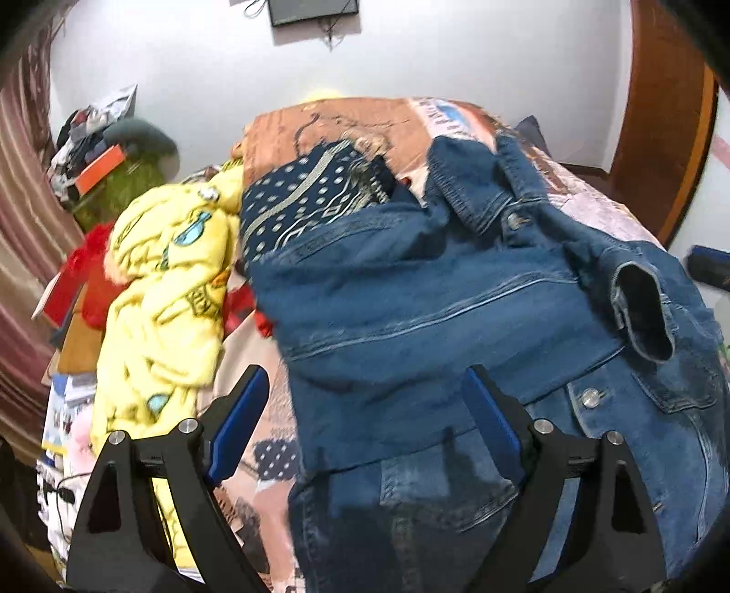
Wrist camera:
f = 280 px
How far does the surface at (159, 238) lie from the point of view of this shot?
=> 36.0 cm
The surface at (475, 347): less than 40 cm from camera? (Y/N)
=> Y
Estimate how far from the lens the surface at (279, 222) is.
=> 27.8 cm
The surface at (169, 425) is how far from the camera?
=> 23.0 cm
is the surface at (431, 468) more distant from the lens than the surface at (151, 322)
(Y/N)
=> N
